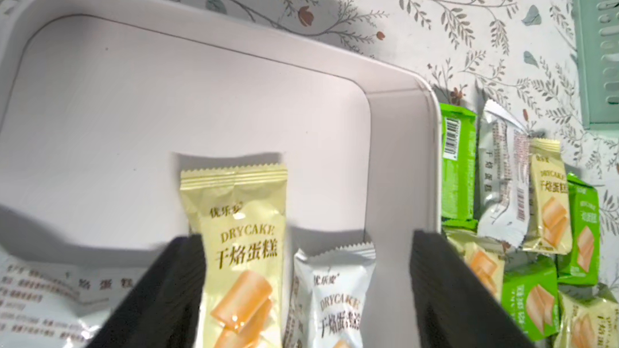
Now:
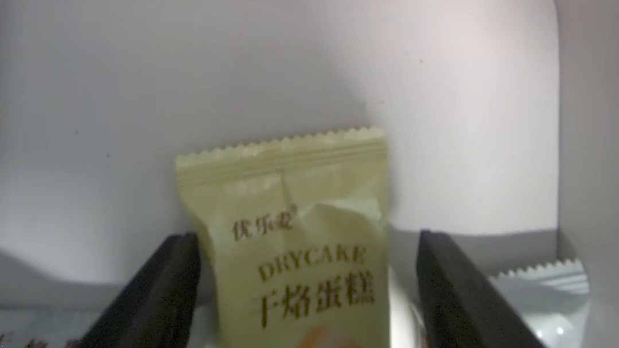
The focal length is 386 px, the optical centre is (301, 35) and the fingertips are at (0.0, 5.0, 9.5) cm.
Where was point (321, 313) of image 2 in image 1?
[249, 262]
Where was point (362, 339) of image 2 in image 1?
[268, 276]
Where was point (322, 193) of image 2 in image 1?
[254, 197]
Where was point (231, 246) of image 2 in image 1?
[208, 221]
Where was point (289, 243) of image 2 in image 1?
[237, 222]
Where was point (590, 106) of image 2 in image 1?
[380, 162]
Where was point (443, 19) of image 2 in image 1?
[320, 111]
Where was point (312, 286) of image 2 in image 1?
[246, 246]
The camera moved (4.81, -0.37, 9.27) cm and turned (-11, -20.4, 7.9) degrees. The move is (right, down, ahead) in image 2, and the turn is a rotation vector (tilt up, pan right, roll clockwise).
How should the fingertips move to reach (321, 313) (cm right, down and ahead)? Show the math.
Same point in image 1: (249, 262)
Lens distortion: small
With the camera's turn undone = (249, 262) rotated by (11, 20.4, -7.9) degrees = (412, 171)
Shift in y = 171 - 313 = -142 px
Pixels from centre = 171 - 35 = 136 px
Depth = (focal length * move down - pixels from centre * move ahead) / shift = (386 * (-0.37) - 136 * 9.27) / (-142) = (-142.82 - 1260.72) / (-142) = -1403.54 / (-142) = 9.9 cm
Right of the camera ~ 0.5 cm
Down from the camera ~ 6.7 cm
Offset = (right, down, depth) - fingertips = (0.5, 6.7, 9.9) - (0.0, 5.0, 9.5) = (0.5, 1.7, 0.4) cm
Between the fingers? maybe
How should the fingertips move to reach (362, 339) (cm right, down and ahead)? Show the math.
Same point in image 1: (268, 276)
Lens distortion: small
With the camera's turn undone = (268, 276) rotated by (11, 20.4, -7.9) degrees = (432, 184)
Shift in y = 184 - 339 = -155 px
Pixels from centre = 184 - 35 = 149 px
Depth = (focal length * move down - pixels from centre * move ahead) / shift = (386 * (-0.37) - 149 * 9.27) / (-155) = (-142.82 - 1381.23) / (-155) = -1524.05 / (-155) = 9.8 cm
Right of the camera ~ 1.6 cm
Down from the camera ~ 7.2 cm
Offset = (right, down, depth) - fingertips = (1.6, 7.2, 9.8) - (0.0, 5.0, 9.5) = (1.6, 2.2, 0.3) cm
Between the fingers? no
